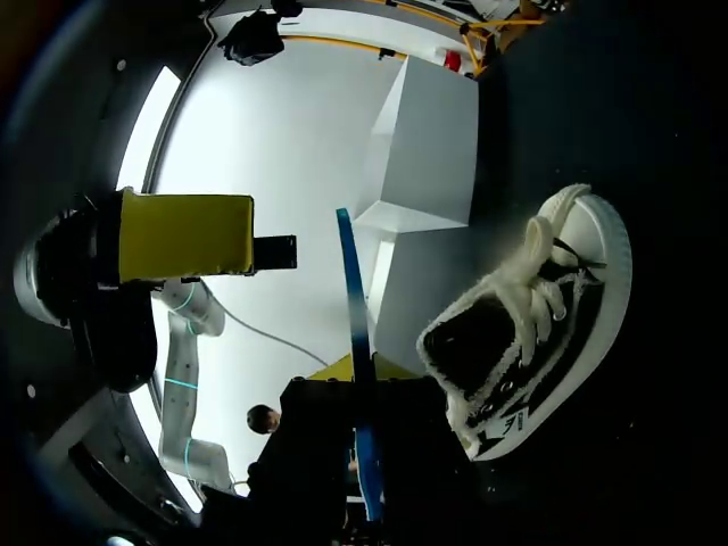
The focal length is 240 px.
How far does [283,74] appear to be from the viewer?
127.6cm

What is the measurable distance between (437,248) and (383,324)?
337mm

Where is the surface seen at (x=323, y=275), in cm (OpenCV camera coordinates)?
(-27.6, 3.4, 155.3)

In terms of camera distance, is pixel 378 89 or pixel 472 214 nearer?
pixel 472 214

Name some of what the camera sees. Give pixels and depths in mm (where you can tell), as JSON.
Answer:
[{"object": "shoe", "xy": [522, 331], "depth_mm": 109}, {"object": "insole", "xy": [361, 338]}]

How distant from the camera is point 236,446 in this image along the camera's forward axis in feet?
5.257

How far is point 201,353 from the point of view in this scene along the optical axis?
4.827 feet

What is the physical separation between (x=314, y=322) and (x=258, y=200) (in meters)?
0.895

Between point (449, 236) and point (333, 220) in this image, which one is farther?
point (333, 220)

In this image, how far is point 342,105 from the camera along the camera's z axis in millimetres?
1392

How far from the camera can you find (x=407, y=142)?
30.6cm

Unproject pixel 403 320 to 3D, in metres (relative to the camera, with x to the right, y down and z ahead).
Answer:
(0.084, 0.113, 0.536)

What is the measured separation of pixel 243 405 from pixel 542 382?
211.2cm

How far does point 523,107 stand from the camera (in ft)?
0.674

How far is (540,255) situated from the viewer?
0.109 metres

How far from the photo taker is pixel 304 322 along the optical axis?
1.572m

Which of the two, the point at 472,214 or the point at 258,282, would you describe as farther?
the point at 258,282

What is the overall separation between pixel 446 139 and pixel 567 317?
1.018ft
